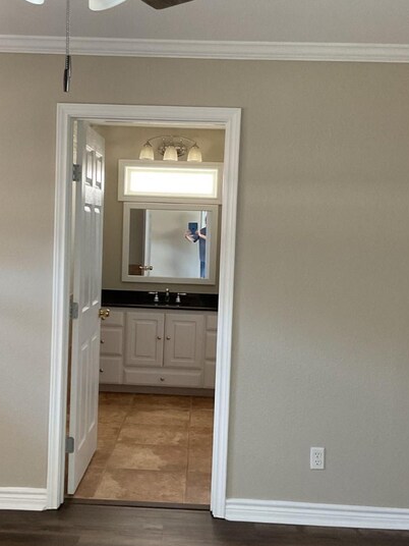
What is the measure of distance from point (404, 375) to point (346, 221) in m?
0.86

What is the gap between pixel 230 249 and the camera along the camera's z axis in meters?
3.44

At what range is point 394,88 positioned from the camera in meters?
3.44

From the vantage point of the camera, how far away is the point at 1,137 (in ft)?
11.1

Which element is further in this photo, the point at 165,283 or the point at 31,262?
the point at 165,283

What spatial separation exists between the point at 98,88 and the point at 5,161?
0.62m

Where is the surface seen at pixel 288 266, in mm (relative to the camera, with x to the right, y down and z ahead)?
(440, -34, 3469)

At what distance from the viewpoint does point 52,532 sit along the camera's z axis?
10.5ft

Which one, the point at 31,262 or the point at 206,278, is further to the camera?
the point at 206,278

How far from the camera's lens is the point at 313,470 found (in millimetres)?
3496

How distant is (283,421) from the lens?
3.49 m

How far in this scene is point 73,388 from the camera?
365 centimetres

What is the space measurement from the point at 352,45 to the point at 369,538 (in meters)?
2.51

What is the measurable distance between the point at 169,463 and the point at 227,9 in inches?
112

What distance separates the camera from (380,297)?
11.4 feet

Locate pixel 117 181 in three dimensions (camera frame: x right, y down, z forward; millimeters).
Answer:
(-859, -897, 6386)

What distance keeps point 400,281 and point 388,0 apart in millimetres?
1412

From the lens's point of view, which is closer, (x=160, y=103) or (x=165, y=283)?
(x=160, y=103)

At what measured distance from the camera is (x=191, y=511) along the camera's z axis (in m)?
3.56

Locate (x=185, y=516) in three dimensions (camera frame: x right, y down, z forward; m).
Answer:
(-0.10, 1.32, 3.49)

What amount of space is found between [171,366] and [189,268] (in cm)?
99
